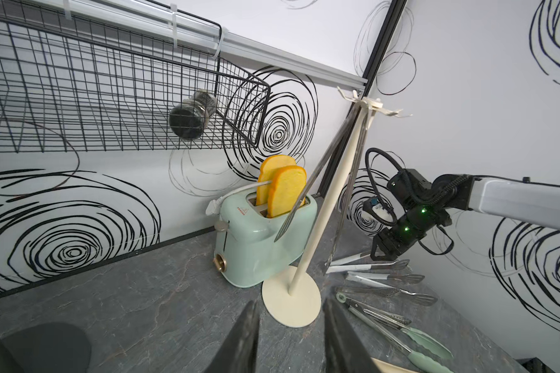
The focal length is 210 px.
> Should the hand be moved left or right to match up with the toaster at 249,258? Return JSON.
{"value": "left"}
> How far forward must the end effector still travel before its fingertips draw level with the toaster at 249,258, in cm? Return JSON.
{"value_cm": 23.7}
